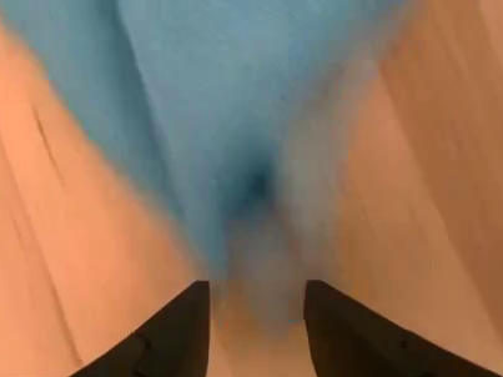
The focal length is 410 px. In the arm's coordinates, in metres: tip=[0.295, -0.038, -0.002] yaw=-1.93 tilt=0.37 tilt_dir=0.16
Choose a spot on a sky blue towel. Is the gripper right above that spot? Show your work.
Sky blue towel: pixel (185, 76)
Going straight down, the gripper lands at: (267, 294)
Error right in the image: about -0.022 m
Error up in the image: about 0.060 m
Image right, in the arm's axes = (cos(yaw), sin(yaw)) = (cos(-1.93), sin(-1.93)) = (-0.352, -0.936)
Image up, in the arm's axes = (-sin(yaw), cos(yaw)) = (0.936, -0.352)
Move = error right * image right + error up * image up = -0.022 * (-0.352, -0.936) + 0.060 * (0.936, -0.352) = (0.064, -0.001) m
New position = tip + move = (0.295, -0.038) + (0.064, -0.001) = (0.359, -0.039) m
Distance to move = sqrt(0.064^2 + (-0.001)^2) = 0.064 m
Lined up (within 0.02 m)? 0.064 >= 0.02, so no
